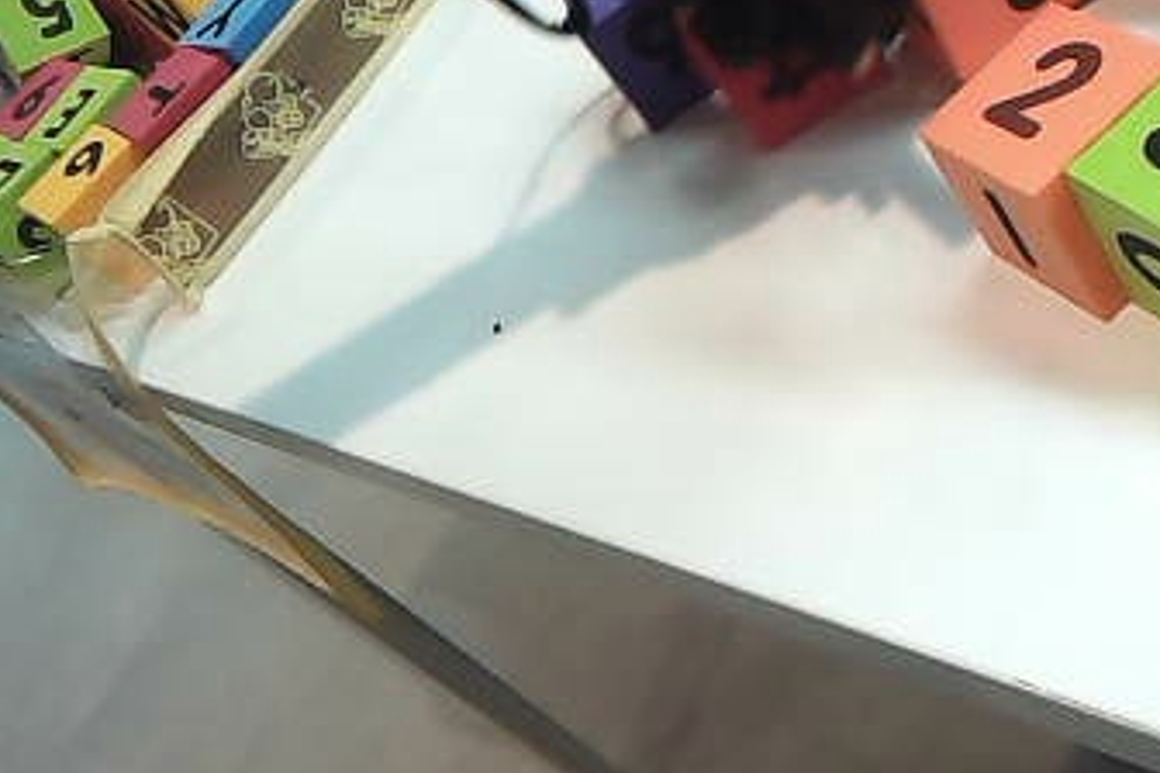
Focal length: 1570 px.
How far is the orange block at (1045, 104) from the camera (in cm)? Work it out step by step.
True span ~ 6.6 cm
Opposite edges: (1014, 263), (1064, 9)
Span in the image = sqrt((1064 - 1014)**2 + (263 - 9)**2) = 259 px
Distance = focal length * true span / span in the image = 1570 * 6.6 / 259 = 40.0 cm
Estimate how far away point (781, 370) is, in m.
0.458
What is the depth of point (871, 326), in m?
0.448
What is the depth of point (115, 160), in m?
0.684
